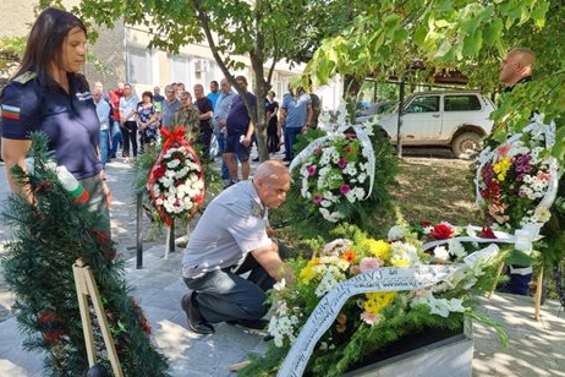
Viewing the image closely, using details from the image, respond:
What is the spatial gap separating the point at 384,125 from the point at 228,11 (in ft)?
34.7

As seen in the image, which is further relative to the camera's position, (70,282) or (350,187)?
(350,187)

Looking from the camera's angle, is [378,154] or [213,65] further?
[213,65]

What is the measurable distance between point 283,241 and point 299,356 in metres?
3.58

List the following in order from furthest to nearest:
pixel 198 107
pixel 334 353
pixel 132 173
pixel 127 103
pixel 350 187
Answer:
pixel 127 103 > pixel 198 107 > pixel 132 173 > pixel 350 187 > pixel 334 353

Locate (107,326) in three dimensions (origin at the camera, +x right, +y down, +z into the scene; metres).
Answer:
(-0.62, 0.49, 1.73)

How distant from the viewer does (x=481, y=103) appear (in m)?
13.8

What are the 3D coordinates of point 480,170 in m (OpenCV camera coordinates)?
(1.48, -0.14, 3.78)

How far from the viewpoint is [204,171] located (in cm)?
535

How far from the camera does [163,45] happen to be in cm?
598

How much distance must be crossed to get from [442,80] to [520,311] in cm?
1532

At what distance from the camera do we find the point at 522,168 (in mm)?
3415

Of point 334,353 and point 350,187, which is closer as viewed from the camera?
point 334,353

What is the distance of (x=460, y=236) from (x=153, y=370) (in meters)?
1.85

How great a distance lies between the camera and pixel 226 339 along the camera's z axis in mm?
3394

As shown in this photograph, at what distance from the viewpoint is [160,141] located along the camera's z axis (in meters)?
5.09

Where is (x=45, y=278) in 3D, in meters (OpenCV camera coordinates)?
(-0.90, 0.34, 1.83)

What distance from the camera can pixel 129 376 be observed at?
1.88 meters

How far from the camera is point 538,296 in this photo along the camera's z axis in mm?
3810

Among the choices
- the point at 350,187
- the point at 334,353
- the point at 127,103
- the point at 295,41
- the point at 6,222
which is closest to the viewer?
the point at 6,222

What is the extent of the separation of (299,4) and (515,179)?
94.6 inches

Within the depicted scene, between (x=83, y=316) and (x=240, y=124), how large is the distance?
20.5 ft

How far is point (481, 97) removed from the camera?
1358 cm
